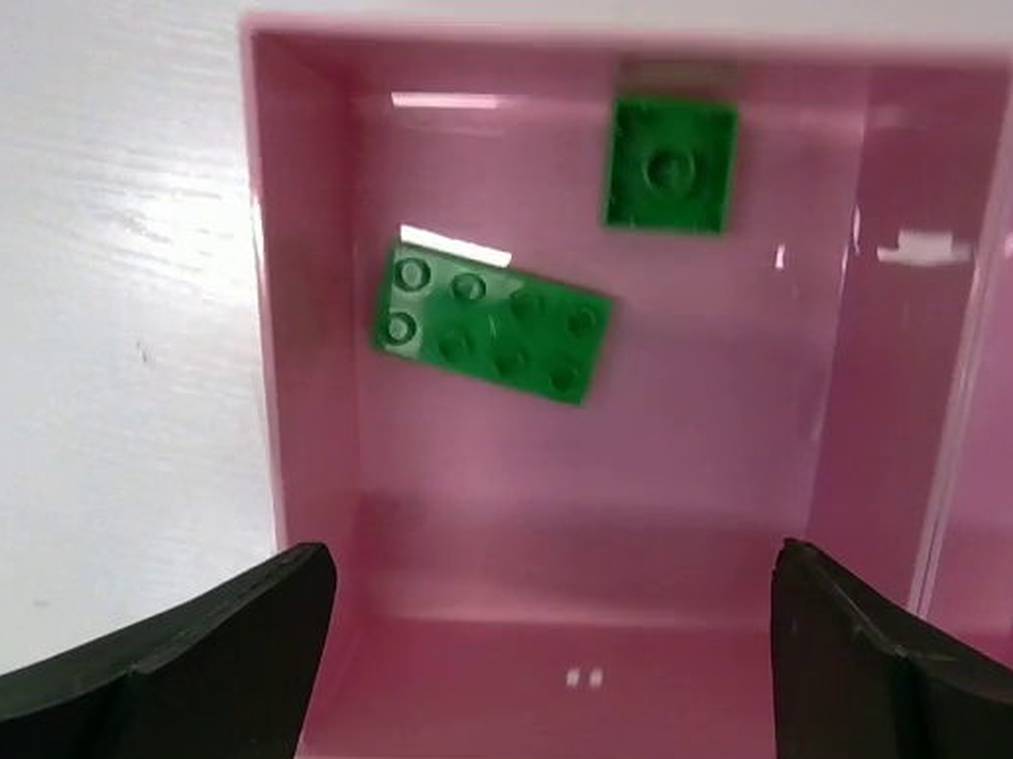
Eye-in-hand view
Input: Is it the green brick at (524, 333) or the pink bin that's closer to the camera?
Output: Measured from the camera, the closer of the green brick at (524, 333) and the pink bin is the pink bin.
Input: What's the minimum gripper opening that fits around the green brick at (524, 333)? (in millimeters)
Output: Width-wise, the green brick at (524, 333) comes in at 31 millimetres.
Input: Length of the green brick at (524, 333) (longest side)? (in millimeters)
Output: Measured along its longest side, the green brick at (524, 333) is about 63 millimetres.
